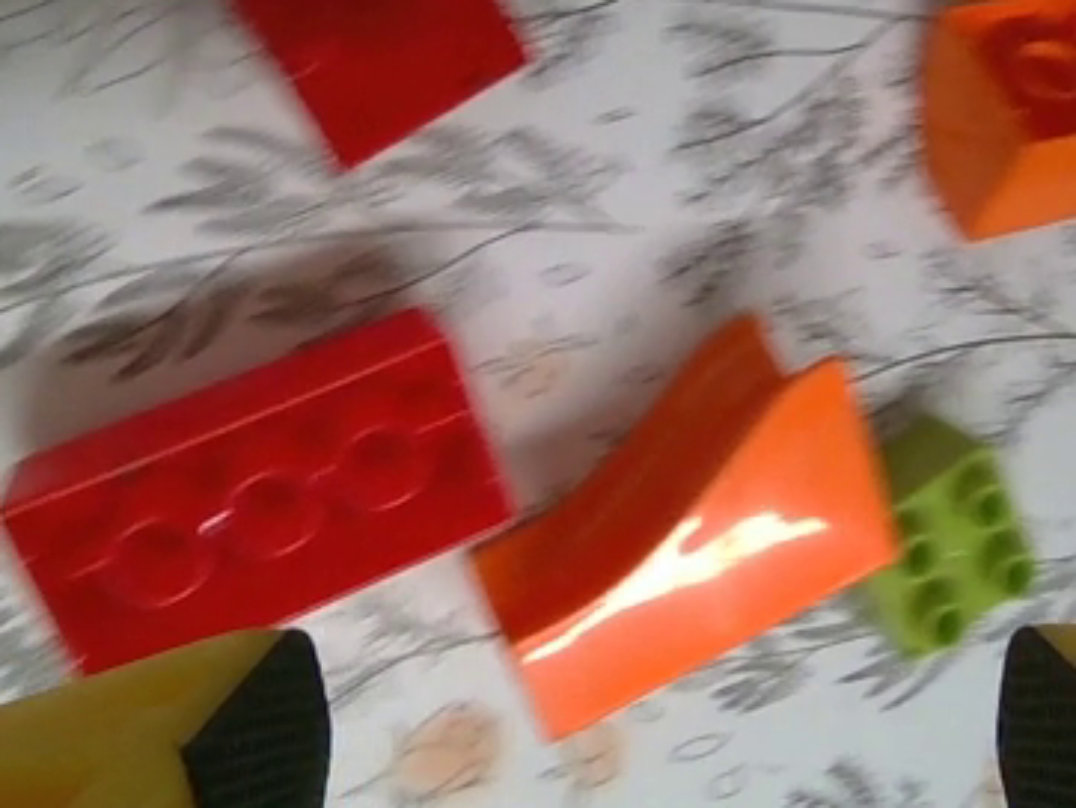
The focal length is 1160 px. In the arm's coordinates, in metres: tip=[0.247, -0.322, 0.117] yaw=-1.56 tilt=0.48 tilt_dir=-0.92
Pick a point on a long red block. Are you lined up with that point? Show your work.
Long red block: pixel (260, 488)
Where the gripper would land: (446, 415)
Offset right in the picture ≈ -0.026 m
Offset up in the picture ≈ -0.008 m
Picture right, in the arm's axes = (cos(yaw), sin(yaw)) = (cos(-1.56), sin(-1.56)) = (0.011, -1.000)
Picture up, in the arm's axes = (-sin(yaw), cos(yaw)) = (1.000, 0.011)
Move = offset right × picture right + offset up × picture up = -0.026 × (0.011, -1.000) + (-0.008) × (1.000, 0.011) = (-0.008, 0.026) m
Goal = tip + move = (0.247, -0.322) + (-0.008, 0.026) = (0.239, -0.296) m
Length of the move = √((-0.008)² + 0.026²) = 0.027 m
Lined up (within 0.02 m)? 0.027 ≥ 0.02, so no
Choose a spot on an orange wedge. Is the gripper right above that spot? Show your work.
Orange wedge: pixel (691, 524)
Where the gripper would land: (446, 415)
Offset right in the picture ≈ 0.034 m
Offset up in the picture ≈ -0.018 m
Picture right, in the arm's axes = (cos(yaw), sin(yaw)) = (cos(-1.56), sin(-1.56)) = (0.011, -1.000)
Picture up, in the arm's axes = (-sin(yaw), cos(yaw)) = (1.000, 0.011)
Move = offset right × picture right + offset up × picture up = 0.034 × (0.011, -1.000) + (-0.018) × (1.000, 0.011) = (-0.018, -0.034) m
Goal = tip + move = (0.247, -0.322) + (-0.018, -0.034) = (0.229, -0.356) m
Length of the move = √((-0.018)² + (-0.034)²) = 0.038 m
Lined up (within 0.02 m)? 0.038 ≥ 0.02, so no
